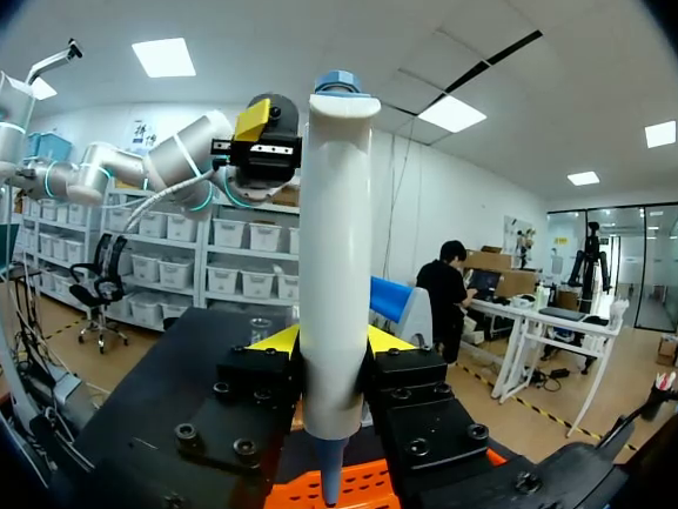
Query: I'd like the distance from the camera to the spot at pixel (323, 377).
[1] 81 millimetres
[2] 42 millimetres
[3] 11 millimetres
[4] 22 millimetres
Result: 1
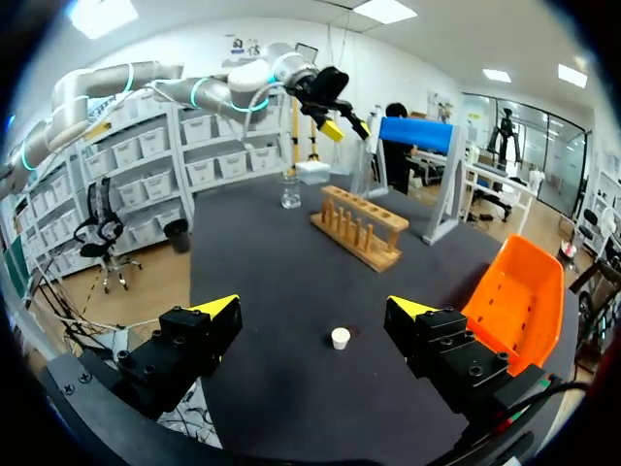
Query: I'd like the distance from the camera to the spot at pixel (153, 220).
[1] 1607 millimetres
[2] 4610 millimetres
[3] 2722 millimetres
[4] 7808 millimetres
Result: 1
